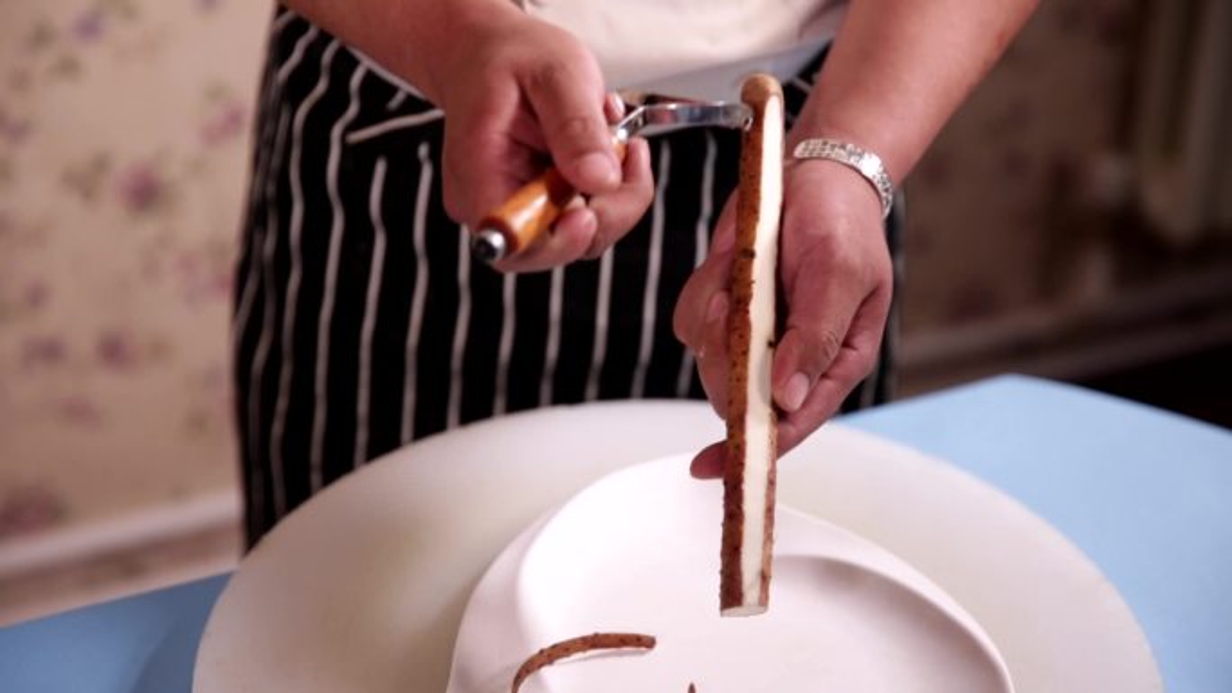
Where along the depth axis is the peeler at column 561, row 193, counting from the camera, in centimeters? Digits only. 122.0
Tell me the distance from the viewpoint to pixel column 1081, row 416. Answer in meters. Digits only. 1.653
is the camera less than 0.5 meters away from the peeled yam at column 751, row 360 No.
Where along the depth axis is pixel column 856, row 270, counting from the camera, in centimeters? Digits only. 134.3
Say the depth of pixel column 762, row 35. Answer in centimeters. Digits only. 168.2
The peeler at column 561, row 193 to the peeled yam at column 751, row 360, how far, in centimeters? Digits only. 14.8
